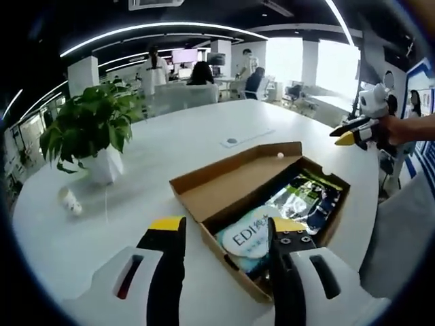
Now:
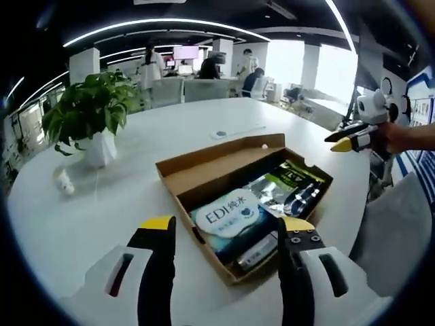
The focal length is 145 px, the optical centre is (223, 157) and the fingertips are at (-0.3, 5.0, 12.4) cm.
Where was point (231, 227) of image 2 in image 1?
[259, 247]
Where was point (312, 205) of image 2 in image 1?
[333, 215]
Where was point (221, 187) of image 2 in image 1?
[243, 204]
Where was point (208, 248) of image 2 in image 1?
[239, 270]
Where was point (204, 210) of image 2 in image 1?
[230, 232]
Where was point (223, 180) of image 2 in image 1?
[245, 196]
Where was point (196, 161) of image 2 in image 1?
[211, 176]
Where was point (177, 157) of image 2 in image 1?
[191, 173]
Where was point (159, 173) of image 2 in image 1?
[173, 190]
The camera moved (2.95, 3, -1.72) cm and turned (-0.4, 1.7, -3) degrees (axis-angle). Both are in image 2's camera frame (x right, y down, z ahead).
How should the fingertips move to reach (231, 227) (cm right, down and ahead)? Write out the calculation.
In image 1: (259, 247)
Lens distortion: too large to triangulate
Depth by eye ≈ 19.9 cm
Right of the camera ≈ 1.2 cm
Down from the camera ≈ 10.4 cm
From the fingertips = (right, down, depth) - fingertips = (1.2, 10.4, 19.9) - (-0.3, 5.0, 12.4) = (1.5, 5.4, 7.5) cm
Between the fingers? no
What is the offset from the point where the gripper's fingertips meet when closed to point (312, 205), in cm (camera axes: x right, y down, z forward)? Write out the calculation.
In image 1: (333, 215)
Lens distortion: too large to triangulate
Depth by eye ≈ 22.6 cm
Right of the camera ≈ 17.0 cm
Down from the camera ≈ 9.1 cm
From the fingertips = (right, down, depth) - fingertips = (17.0, 9.1, 22.6) - (-0.3, 5.0, 12.4) = (17.3, 4.1, 10.2) cm
Between the fingers? no
